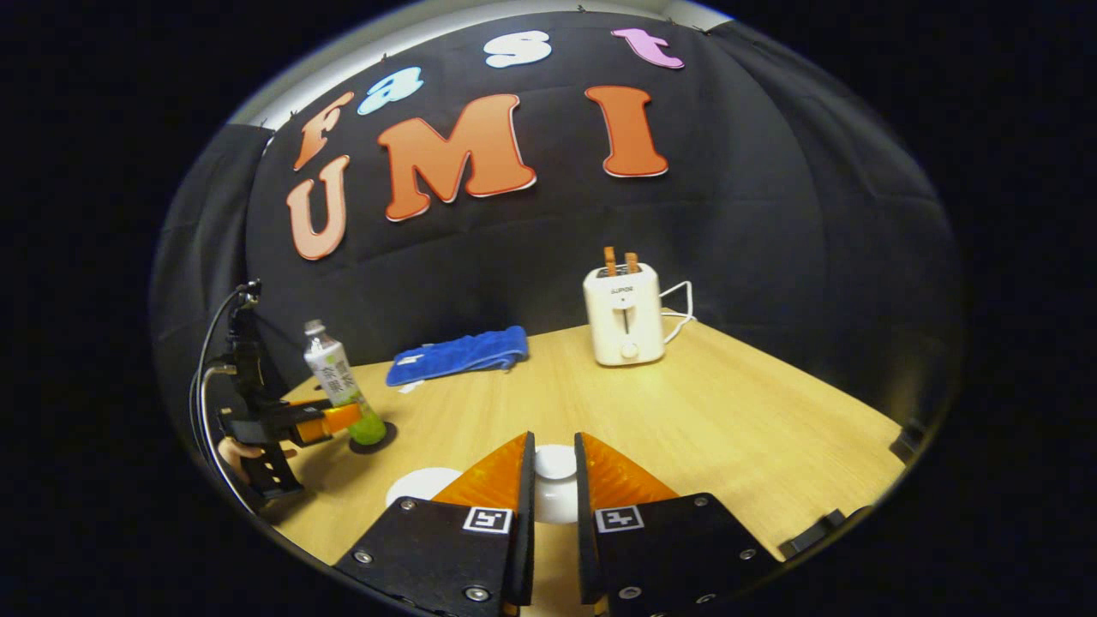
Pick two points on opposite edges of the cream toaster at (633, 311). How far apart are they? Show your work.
Actual size ≈ 12.1 cm
Edge pixels: (587, 317), (660, 309)
Size in the image = √((660 - 587)² + (317 - 309)²) = 73 px
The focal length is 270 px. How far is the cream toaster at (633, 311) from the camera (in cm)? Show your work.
Distance from the camera = focal length · actual size / size in the image = 270 · 12.1 / 73 = 44.8 cm
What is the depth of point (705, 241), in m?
0.633
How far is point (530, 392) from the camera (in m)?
0.424
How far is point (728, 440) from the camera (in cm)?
21.2
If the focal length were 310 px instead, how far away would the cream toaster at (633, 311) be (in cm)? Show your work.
Distance from the camera = focal length · actual size / size in the image = 310 · 12.1 / 73 = 51.4 cm
